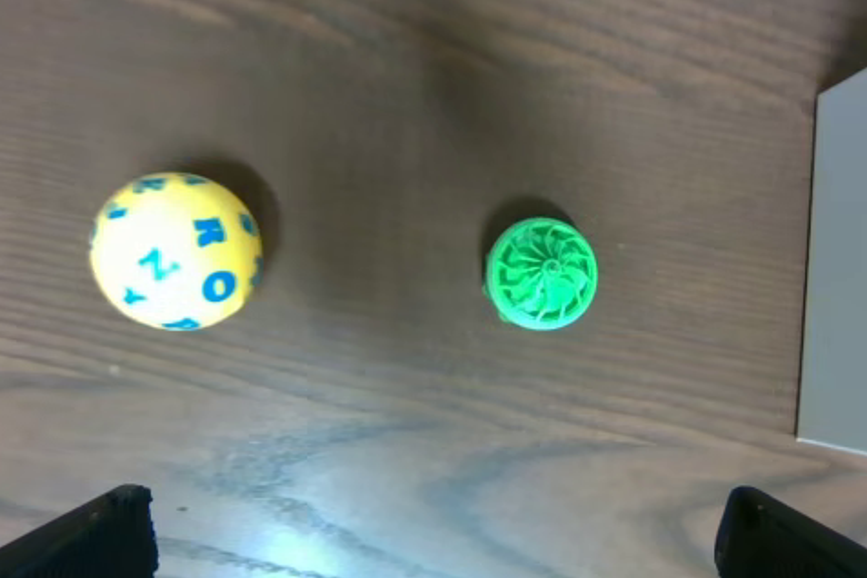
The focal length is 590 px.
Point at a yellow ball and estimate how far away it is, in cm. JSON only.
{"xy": [175, 257], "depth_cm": 21.9}
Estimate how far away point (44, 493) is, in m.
0.27
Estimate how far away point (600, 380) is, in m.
0.30
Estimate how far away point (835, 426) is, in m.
0.28
